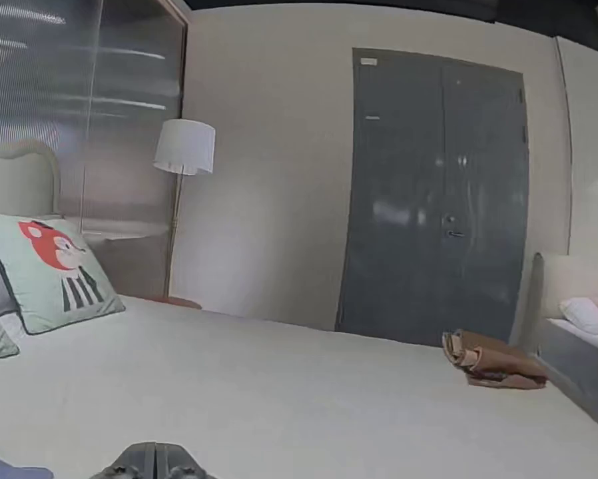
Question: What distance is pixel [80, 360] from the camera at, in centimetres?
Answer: 68.7 centimetres

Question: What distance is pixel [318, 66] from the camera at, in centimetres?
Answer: 290.9 centimetres

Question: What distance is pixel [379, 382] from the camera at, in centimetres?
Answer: 87.1 centimetres

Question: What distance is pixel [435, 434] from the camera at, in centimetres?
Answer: 63.3 centimetres

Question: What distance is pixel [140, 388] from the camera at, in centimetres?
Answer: 62.2 centimetres

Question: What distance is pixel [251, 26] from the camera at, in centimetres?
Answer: 296.0 centimetres

